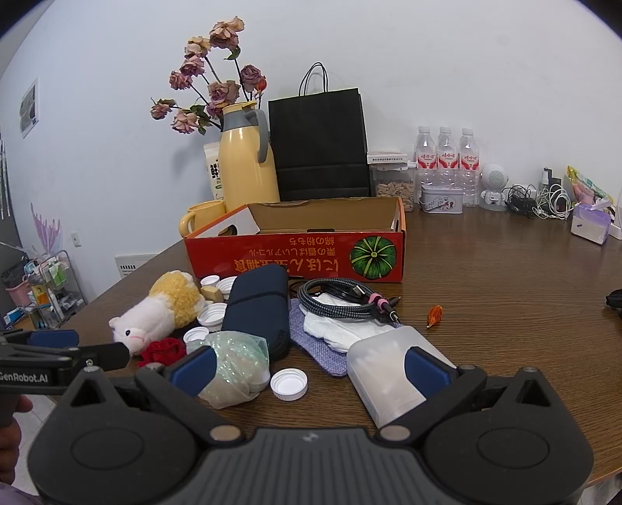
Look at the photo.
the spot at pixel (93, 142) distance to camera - 94.9 centimetres
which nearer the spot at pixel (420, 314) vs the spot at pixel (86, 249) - the spot at pixel (420, 314)
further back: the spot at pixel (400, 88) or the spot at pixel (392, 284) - the spot at pixel (400, 88)
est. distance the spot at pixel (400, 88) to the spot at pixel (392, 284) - 62.9 centimetres
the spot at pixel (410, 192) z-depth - 66.7 centimetres
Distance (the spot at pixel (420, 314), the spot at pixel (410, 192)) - 46.5 centimetres
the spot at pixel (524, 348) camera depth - 22.0 centimetres
